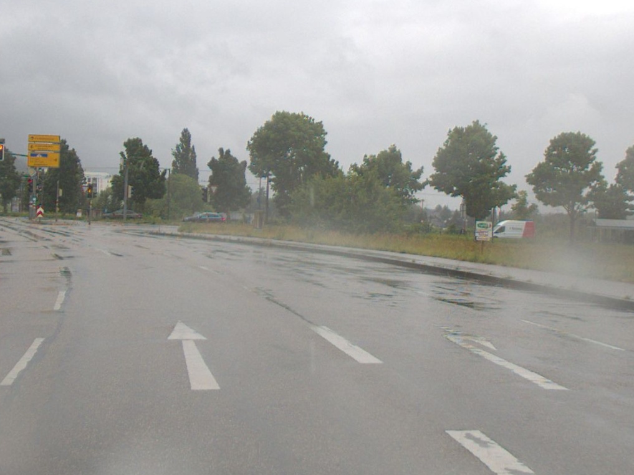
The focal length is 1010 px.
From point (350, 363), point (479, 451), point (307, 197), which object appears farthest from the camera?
point (307, 197)

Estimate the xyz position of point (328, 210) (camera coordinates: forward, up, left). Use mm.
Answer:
(72093, 1873, -764)

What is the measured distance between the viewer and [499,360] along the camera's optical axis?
11166 millimetres

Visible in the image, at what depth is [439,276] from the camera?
27471mm

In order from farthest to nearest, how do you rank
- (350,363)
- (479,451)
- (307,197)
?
(307,197), (350,363), (479,451)

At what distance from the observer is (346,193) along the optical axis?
72.2 m

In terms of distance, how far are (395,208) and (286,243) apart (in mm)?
28093

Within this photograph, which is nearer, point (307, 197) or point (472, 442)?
point (472, 442)

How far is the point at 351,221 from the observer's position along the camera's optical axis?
72.0 m

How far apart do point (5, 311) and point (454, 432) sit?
9359 millimetres

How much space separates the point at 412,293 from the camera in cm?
2068

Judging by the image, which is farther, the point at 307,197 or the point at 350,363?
the point at 307,197

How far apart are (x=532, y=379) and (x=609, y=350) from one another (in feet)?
10.1

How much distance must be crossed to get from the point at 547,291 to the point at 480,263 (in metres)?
8.23

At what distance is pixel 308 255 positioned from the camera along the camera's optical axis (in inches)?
1510

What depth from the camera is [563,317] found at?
1672 cm

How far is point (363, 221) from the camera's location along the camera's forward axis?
73.7 m

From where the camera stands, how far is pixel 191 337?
40.4 ft

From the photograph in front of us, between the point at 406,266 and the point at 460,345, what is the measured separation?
17.4 m

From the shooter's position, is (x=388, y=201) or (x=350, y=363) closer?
(x=350, y=363)

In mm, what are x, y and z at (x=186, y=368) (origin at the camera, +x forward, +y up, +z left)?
(10051, -1251, 1304)

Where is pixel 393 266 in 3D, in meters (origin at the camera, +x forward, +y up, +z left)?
(30.77, -0.82, -2.30)

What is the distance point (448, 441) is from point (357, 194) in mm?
66778
